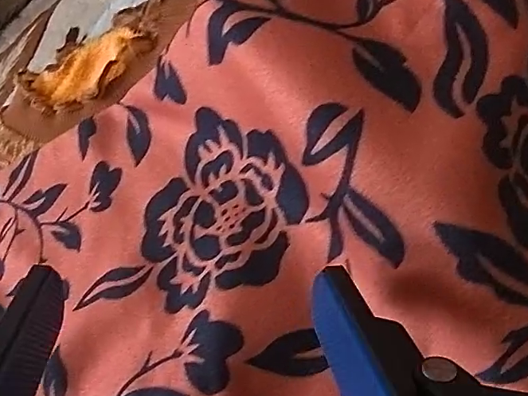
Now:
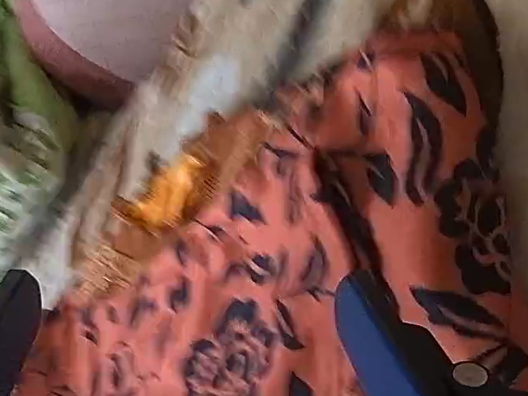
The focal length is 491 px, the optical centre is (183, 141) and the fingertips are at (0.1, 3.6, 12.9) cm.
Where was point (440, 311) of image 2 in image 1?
[478, 262]
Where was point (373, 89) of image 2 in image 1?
out of view
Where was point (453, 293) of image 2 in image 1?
[498, 239]
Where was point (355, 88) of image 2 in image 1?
out of view
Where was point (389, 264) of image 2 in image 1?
[396, 182]
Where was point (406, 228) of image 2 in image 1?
[432, 140]
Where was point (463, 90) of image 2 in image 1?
[515, 3]
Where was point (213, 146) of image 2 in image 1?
[155, 18]
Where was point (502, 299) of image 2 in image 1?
out of view
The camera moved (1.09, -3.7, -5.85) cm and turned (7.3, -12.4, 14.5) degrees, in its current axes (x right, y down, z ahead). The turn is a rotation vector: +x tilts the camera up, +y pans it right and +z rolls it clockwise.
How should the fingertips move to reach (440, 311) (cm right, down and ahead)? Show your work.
Same point in image 1: (478, 262)
Lens distortion: significant, but it mostly cancels in the depth
With the camera's turn undone = (478, 262) rotated by (-7.3, 12.4, -14.5) degrees = (698, 248)
Disparity in x = 698 - 440 = 258 px
Pixels from centre = 698 - 183 = 515 px
Depth = (focal length * move right - pixels from centre * move ahead) / disparity = (491 * 1.09 - 515 * (-5.85)) / 258 = (535.19 - (-3012.75)) / 258 = 3547.94 / 258 = 13.8 cm
Right of the camera: about 8.5 cm
Down from the camera: about 5.5 cm
From the fingertips = (right, down, depth) - fingertips = (8.5, 5.5, 13.8) - (0.1, 3.6, 12.9) = (8.4, 1.9, 0.9) cm
Is that point where the fingertips would close? no
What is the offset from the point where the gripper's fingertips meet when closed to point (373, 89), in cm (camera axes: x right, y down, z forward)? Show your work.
Same point in image 1: out of view, so can't triangulate
Depth by eye: about 18.8 cm
Right of the camera: about 7.7 cm
Down from the camera: about -2.1 cm
From the fingertips = (right, down, depth) - fingertips = (7.7, -2.1, 18.8) - (0.1, 3.6, 12.9) = (7.6, -5.7, 5.9) cm
Is that point where the fingertips would close? no
